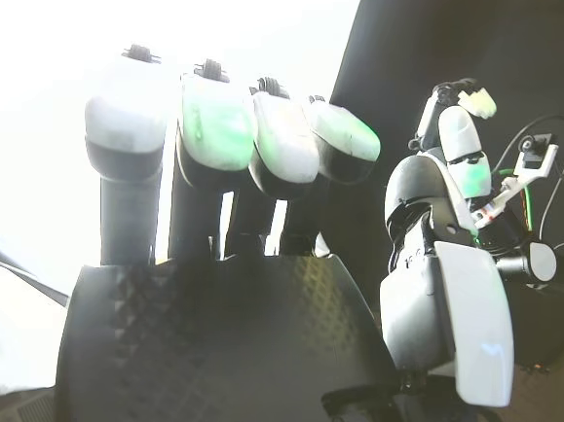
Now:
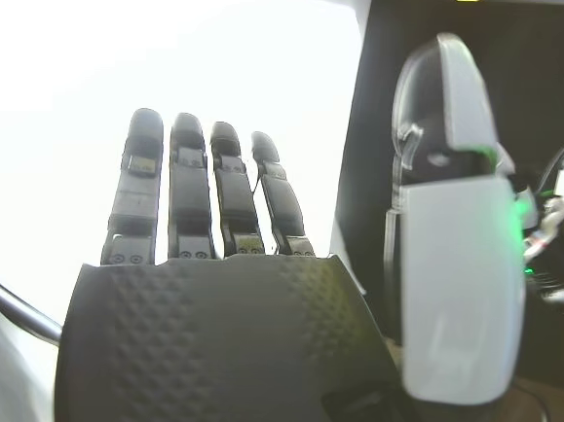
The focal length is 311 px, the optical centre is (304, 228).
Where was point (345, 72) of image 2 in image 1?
[342, 22]
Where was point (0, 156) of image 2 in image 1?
out of view
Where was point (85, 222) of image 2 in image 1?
[51, 140]
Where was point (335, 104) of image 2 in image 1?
[328, 55]
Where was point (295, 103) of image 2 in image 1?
[288, 46]
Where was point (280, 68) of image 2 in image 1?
[277, 4]
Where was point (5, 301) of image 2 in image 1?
out of view
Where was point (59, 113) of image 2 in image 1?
[28, 6]
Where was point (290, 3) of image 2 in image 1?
out of view
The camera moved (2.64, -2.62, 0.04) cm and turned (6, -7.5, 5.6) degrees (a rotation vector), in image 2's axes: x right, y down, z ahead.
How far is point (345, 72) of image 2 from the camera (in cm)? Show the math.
Match in image 1: (342, 22)
Lens distortion: too large to triangulate
Depth by eye ≈ 48.5 cm
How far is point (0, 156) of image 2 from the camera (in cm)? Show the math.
Match in image 1: out of view, so can't triangulate
Depth by eye ≈ 29.0 cm
